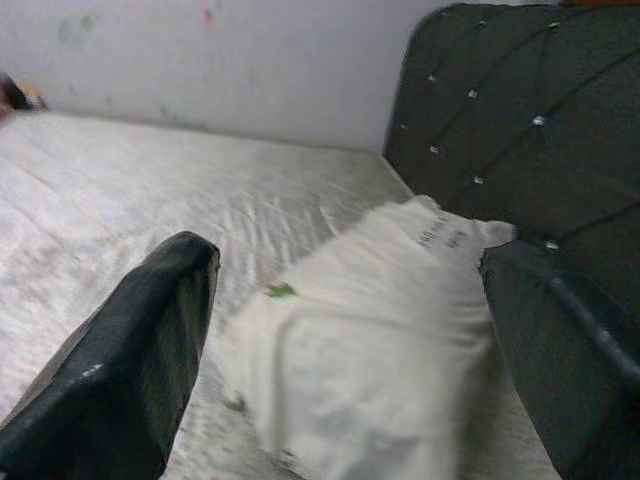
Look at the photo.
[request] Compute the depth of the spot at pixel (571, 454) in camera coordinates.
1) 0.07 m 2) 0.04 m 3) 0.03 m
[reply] 1
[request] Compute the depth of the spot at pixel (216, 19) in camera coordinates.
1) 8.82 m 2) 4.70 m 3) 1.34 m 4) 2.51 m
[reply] 3
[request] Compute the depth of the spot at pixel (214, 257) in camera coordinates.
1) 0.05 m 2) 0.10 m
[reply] 2
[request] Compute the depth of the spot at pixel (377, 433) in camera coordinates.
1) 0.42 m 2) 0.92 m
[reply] 1
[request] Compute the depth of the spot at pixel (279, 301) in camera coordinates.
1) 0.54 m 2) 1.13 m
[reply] 1
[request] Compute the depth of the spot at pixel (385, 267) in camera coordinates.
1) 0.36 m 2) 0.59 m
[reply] 2
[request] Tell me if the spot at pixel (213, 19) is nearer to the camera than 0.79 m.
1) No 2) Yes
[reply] 1
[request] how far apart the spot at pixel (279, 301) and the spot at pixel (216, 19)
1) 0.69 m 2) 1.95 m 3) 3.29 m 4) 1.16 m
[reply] 4
